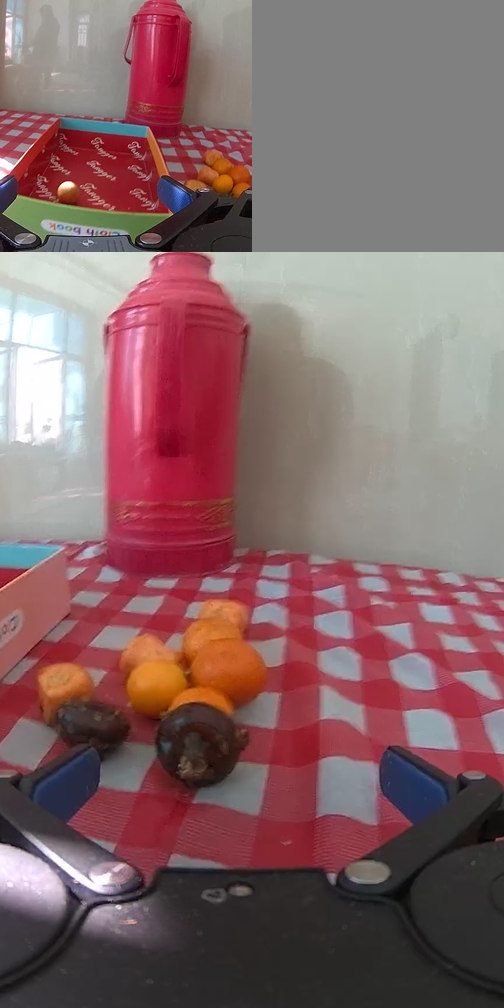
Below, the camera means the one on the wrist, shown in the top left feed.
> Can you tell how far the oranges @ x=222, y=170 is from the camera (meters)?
About 0.324 meters.
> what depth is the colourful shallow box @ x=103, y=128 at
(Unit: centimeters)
About 38.5 centimeters.
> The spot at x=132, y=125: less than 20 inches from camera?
Yep.
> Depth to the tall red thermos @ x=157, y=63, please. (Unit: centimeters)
About 44.8 centimeters.
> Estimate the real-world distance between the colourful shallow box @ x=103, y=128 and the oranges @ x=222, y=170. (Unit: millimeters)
About 224 millimeters.
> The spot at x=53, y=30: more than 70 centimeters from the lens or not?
Nope.
